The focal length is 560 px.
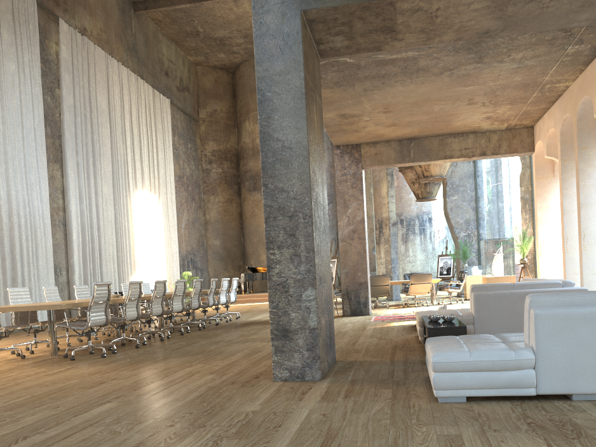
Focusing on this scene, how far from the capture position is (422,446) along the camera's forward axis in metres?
2.81

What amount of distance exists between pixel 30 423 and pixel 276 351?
2.04 metres

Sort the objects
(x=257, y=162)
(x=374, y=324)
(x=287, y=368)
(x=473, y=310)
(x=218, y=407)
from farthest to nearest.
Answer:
(x=257, y=162) > (x=374, y=324) > (x=473, y=310) > (x=287, y=368) > (x=218, y=407)

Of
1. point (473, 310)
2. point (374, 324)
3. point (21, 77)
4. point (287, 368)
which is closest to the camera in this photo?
point (287, 368)

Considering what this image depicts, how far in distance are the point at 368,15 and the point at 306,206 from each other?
6.01 feet

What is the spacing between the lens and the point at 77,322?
779 cm

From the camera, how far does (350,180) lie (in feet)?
41.7

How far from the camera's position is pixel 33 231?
14311 millimetres

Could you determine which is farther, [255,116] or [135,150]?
[255,116]

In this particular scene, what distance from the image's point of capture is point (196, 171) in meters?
27.0

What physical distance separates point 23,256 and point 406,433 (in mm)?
13092

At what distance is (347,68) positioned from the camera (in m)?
8.24

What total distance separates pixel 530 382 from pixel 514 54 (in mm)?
5754

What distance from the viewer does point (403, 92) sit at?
9402mm

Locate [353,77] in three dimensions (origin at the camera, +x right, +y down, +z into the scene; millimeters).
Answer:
(824, -2145, 8589)

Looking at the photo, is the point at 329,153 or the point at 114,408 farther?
the point at 329,153

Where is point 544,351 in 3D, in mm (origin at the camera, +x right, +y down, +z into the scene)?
(1654, 853, 3647)

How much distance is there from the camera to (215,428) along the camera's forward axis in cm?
339

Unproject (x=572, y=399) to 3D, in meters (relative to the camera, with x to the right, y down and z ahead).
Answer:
(1.84, 1.17, 3.62)

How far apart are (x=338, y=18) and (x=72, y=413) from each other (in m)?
4.07

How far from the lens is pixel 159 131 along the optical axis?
74.8 ft

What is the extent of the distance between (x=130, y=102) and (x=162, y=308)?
42.2 ft
